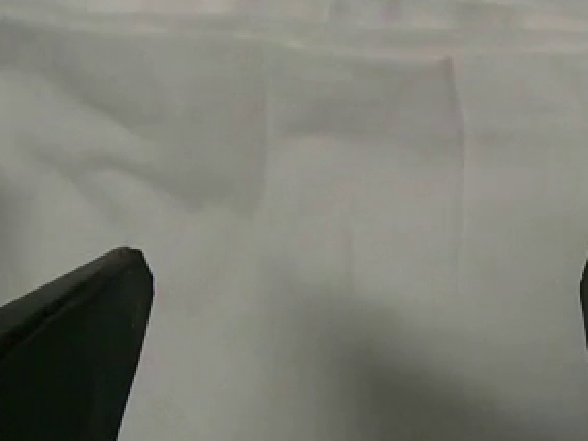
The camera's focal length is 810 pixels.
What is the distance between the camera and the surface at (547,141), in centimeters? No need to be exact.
20 centimeters
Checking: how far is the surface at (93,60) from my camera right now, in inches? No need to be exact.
11 inches
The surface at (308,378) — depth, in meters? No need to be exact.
0.24 meters
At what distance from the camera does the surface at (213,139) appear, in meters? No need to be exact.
0.25 meters
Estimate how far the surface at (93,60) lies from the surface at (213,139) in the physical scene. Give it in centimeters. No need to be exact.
6 centimeters
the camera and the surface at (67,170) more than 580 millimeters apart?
No
